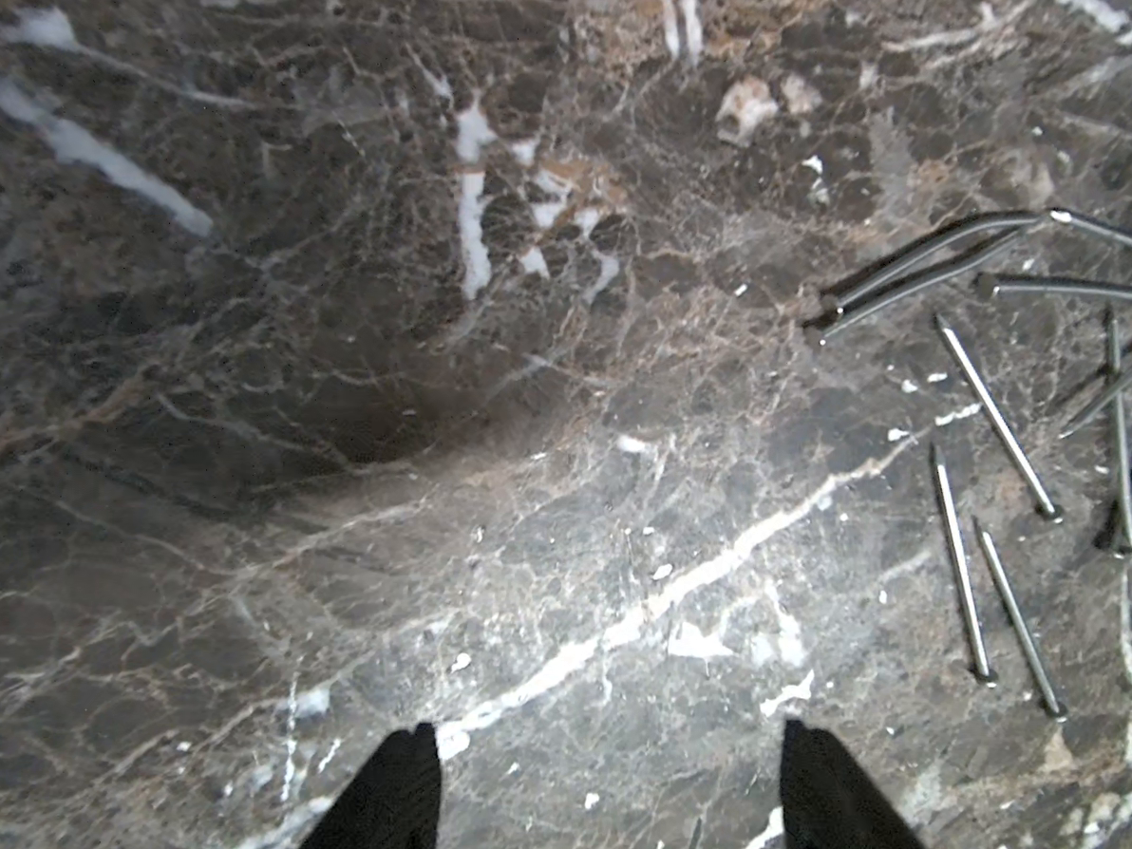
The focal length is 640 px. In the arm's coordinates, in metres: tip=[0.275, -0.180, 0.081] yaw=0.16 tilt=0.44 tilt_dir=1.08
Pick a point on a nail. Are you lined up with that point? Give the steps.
Nail: pixel (1005, 433)
Where the gripper would land: (537, 578)
Gap right in the image: about 0.138 m
Gap up in the image: about 0.028 m
Image right, in the arm's axes = (cos(yaw), sin(yaw)) = (cos(0.16), sin(0.16)) = (0.987, 0.159)
Image up, in the arm's axes = (-sin(yaw), cos(yaw)) = (-0.159, 0.987)
Move = gap right * image right + gap up * image up = 0.138 * (0.987, 0.159) + 0.028 * (-0.159, 0.987) = (0.132, 0.050) m
Target = tip + move = (0.275, -0.180) + (0.132, 0.050) = (0.407, -0.130) m
Distance to move = sqrt(0.132^2 + 0.050^2) = 0.141 m
Lined up (within 0.02 m)? 0.141 >= 0.02, so no
